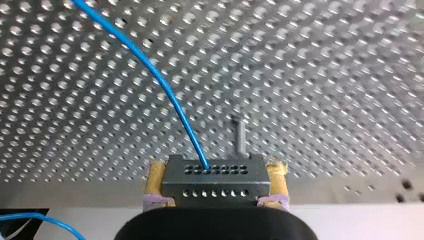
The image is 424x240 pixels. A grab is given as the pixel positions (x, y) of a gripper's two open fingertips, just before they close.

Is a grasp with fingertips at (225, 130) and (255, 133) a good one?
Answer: Yes

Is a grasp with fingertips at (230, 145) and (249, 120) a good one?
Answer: Yes

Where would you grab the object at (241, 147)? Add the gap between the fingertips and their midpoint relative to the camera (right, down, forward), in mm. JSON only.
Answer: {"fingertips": [[225, 131], [254, 134]], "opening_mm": 32, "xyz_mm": [29, 5, 326]}

